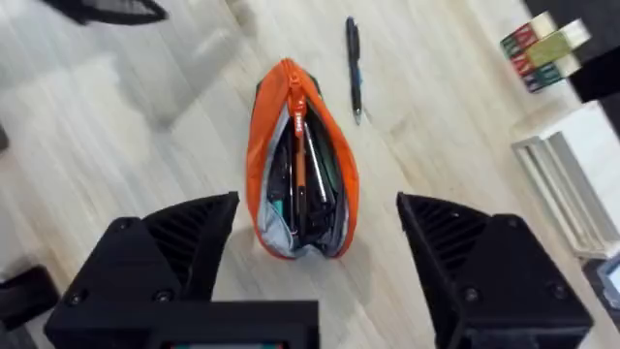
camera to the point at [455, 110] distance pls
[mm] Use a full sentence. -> The distance from the camera to the point at [455, 110] comes out to 498mm.
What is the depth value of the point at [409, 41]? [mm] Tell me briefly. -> The point at [409, 41] is at a depth of 496mm.
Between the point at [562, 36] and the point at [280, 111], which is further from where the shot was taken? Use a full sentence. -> Seen from the camera, of the point at [280, 111] and the point at [562, 36] the further one is the point at [562, 36].
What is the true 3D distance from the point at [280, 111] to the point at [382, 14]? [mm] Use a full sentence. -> Going straight from the point at [280, 111] to the point at [382, 14] covers 248mm.
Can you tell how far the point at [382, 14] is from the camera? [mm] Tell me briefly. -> The point at [382, 14] lies at roughly 493mm from the camera.
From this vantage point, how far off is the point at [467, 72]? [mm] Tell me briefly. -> The camera is separated from the point at [467, 72] by 509mm.
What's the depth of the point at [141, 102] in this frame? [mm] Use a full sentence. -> The distance between the lens and the point at [141, 102] is 418mm.
